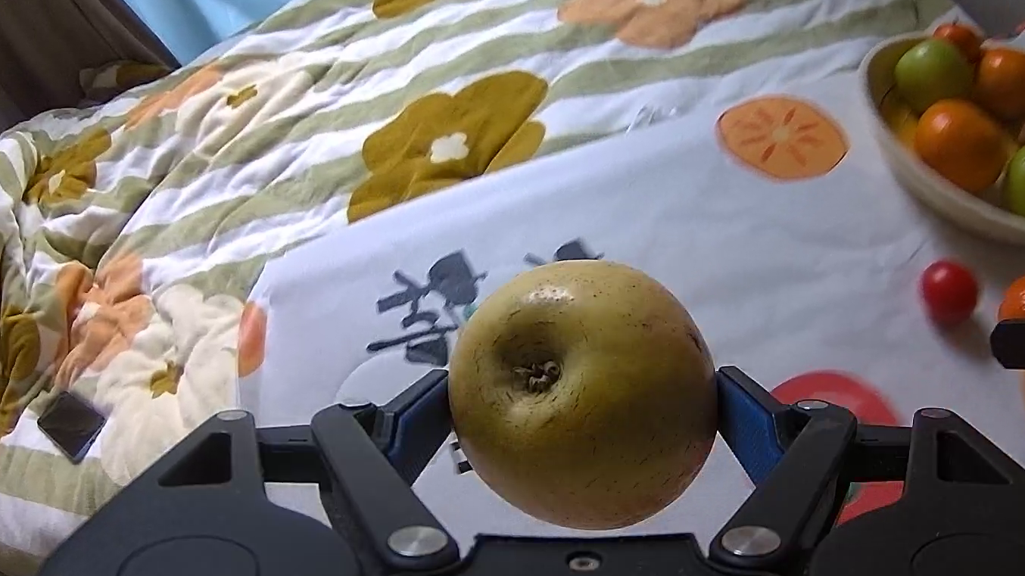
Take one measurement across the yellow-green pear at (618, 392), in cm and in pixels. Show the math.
Physical span ≈ 6.1 cm
Edge pixels: (450, 404), (715, 386)
Span in the image = √((715 − 450)² + (404 − 386)²) = 266 px
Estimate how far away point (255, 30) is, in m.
0.990
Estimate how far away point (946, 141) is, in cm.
26.4
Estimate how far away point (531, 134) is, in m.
0.646
